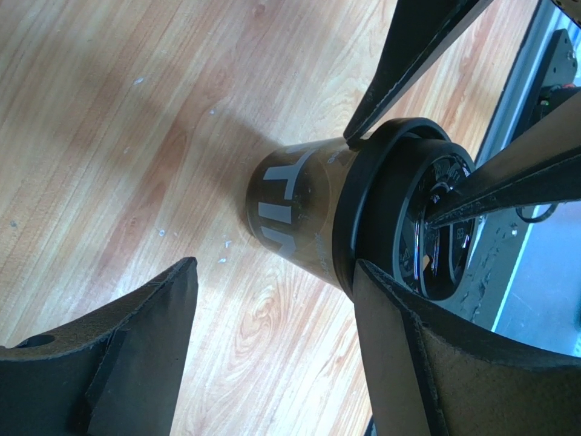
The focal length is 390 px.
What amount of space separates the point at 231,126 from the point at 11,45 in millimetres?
104

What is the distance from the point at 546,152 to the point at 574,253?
0.621 meters

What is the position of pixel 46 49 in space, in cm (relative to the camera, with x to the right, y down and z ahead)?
(-10.1, -7.0, 15.8)

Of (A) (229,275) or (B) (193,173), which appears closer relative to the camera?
(B) (193,173)

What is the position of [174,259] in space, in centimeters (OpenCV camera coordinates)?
(-6.2, 2.2, 20.7)

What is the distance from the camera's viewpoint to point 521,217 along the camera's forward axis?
416 millimetres

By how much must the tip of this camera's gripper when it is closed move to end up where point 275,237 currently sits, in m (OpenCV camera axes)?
(-0.002, -0.011, 0.053)

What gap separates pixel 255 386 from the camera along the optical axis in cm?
25.6

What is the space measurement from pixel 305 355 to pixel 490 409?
0.237 m

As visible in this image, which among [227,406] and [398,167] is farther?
[227,406]

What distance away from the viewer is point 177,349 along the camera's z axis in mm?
116

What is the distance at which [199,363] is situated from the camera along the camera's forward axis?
22.7 cm

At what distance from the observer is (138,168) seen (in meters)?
0.189

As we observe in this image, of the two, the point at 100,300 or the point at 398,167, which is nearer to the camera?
the point at 398,167

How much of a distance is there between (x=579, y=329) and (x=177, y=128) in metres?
0.777

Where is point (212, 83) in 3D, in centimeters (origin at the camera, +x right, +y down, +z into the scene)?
(-4.1, -7.1, 20.7)

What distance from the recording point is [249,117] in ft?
0.735

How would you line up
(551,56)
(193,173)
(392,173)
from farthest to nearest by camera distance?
(551,56) → (193,173) → (392,173)

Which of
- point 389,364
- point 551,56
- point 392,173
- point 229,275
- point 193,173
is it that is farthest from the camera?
point 551,56

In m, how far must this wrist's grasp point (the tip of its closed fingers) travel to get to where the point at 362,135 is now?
0.065

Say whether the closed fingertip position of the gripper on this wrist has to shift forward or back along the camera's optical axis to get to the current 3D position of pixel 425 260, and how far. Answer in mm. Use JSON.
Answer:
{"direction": "forward", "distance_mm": 23}

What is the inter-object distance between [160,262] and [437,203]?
0.137m

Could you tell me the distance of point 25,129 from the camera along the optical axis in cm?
15.8

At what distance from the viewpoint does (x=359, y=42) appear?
0.270 meters

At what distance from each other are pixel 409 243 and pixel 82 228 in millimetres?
144

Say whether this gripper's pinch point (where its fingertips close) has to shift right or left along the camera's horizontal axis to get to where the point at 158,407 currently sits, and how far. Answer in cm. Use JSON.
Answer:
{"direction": "left", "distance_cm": 2.8}

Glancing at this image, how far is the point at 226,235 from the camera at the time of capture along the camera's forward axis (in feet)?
0.740
